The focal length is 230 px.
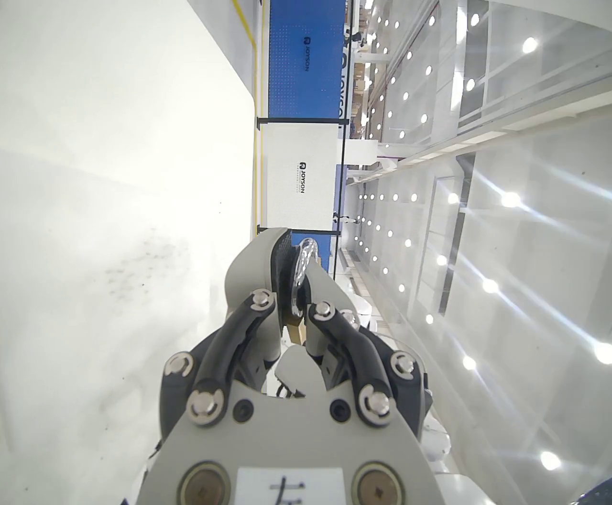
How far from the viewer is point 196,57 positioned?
309 millimetres

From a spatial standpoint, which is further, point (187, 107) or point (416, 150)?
point (416, 150)

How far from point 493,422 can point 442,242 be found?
5.556 m

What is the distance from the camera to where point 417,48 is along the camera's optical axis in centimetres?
892.6

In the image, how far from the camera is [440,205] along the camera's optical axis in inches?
333.41

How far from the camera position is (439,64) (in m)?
8.008

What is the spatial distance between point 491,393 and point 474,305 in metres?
2.426

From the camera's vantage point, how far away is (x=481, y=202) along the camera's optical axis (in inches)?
276.63

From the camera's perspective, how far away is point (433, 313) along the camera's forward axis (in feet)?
26.550

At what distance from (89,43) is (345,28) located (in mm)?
3505

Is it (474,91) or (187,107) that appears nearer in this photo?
(187,107)

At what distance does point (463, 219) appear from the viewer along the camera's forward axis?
7564mm

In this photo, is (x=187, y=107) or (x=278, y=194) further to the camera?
(x=278, y=194)

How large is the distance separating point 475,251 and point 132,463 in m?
8.885

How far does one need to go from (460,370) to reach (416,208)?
611.9cm

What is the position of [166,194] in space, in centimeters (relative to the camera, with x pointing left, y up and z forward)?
(16.4, 7.4, 28.0)

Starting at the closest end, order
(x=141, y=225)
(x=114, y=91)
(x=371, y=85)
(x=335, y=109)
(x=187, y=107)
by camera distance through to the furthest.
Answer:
(x=114, y=91), (x=141, y=225), (x=187, y=107), (x=335, y=109), (x=371, y=85)

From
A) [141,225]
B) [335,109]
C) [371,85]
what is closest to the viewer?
[141,225]

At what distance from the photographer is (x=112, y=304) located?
0.698 feet

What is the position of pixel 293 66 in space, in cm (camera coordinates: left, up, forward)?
(6.0, 231.6, 273.5)

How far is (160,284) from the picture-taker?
283 mm

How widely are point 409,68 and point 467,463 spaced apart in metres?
14.435

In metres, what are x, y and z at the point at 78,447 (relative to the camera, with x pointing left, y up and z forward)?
(0.199, -0.175, 0.183)
